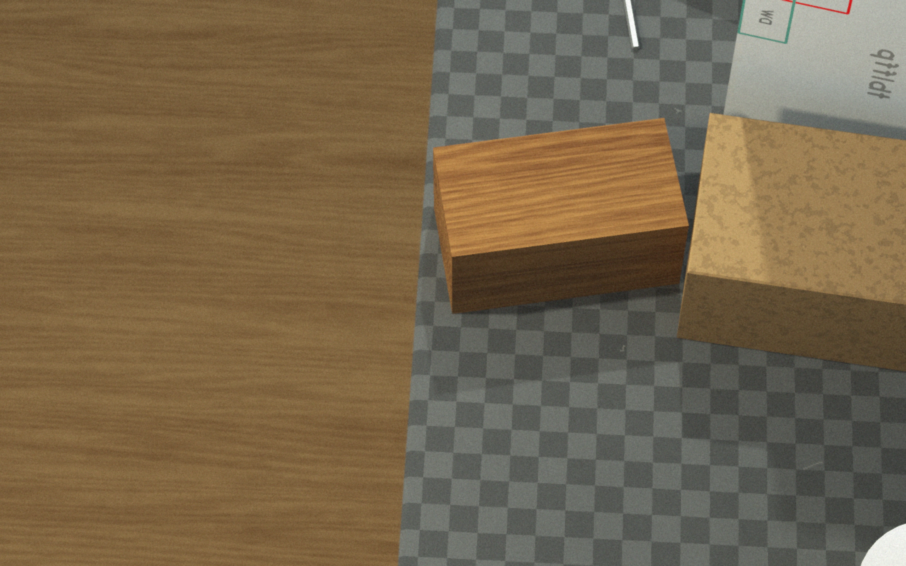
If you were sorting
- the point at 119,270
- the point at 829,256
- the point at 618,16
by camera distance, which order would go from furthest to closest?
the point at 119,270 → the point at 618,16 → the point at 829,256

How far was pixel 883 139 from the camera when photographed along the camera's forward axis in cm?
102.6

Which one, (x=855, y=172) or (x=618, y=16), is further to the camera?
(x=618, y=16)

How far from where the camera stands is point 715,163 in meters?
1.020

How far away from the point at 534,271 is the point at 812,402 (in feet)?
0.415

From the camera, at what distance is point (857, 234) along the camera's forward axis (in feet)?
3.295

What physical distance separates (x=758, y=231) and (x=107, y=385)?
113.0 cm

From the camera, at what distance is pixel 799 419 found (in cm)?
102.8

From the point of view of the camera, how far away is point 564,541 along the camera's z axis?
1001 mm

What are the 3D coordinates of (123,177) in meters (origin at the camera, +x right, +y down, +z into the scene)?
(-0.283, -0.091, 2.151)

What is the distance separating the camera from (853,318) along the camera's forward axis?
39.60 inches

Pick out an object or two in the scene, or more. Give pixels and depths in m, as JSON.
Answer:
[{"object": "block", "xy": [559, 215], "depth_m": 1.018}]

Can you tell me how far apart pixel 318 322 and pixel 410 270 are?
0.297 ft

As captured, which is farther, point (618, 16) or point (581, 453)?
point (618, 16)

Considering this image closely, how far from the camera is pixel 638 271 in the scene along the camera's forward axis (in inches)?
41.08

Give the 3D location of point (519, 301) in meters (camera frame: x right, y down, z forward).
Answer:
(0.028, 0.008, 1.050)

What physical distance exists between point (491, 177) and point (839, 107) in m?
0.151

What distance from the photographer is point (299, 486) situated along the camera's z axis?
2.010 meters
